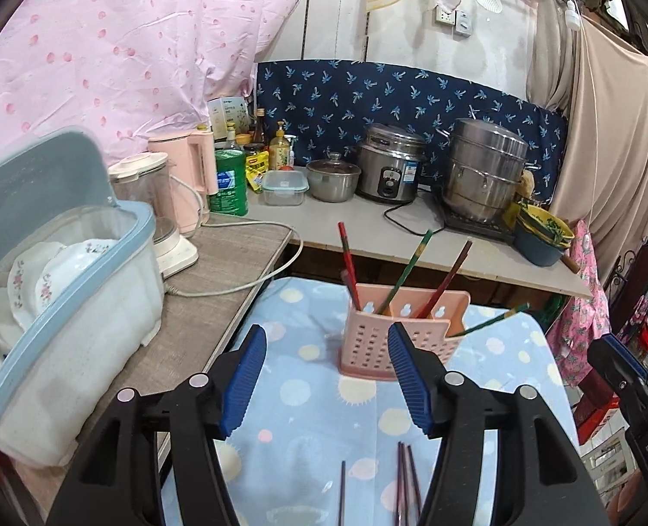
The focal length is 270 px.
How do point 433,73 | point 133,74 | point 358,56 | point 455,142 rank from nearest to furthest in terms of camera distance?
point 133,74
point 455,142
point 433,73
point 358,56

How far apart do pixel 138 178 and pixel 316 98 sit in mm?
891

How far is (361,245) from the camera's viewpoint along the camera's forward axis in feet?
2.23

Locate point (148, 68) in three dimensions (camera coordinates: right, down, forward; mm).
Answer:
(-432, -472, 407)

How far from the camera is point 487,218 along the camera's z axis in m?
0.77

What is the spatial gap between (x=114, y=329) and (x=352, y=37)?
51.85 inches

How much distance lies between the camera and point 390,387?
0.39 m

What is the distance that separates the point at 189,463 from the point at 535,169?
1332 mm

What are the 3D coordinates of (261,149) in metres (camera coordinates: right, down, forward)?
(-0.232, -0.421, 0.907)

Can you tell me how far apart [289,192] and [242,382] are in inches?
29.83

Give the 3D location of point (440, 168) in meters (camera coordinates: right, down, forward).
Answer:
(0.525, -0.423, 1.061)

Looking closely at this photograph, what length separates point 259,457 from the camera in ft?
0.93

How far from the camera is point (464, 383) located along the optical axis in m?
0.07

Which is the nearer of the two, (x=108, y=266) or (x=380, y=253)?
(x=108, y=266)

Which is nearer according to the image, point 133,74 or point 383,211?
point 133,74

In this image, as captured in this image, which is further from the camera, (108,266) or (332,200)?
(332,200)

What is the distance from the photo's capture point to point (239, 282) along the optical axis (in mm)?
482

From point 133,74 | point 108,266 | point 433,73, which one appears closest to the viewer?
point 108,266

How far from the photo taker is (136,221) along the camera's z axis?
28.9 cm

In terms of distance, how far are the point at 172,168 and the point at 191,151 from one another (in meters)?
0.06

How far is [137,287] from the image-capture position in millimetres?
270

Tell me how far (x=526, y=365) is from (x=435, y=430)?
0.55 meters

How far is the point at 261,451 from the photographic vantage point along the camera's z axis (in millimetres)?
291
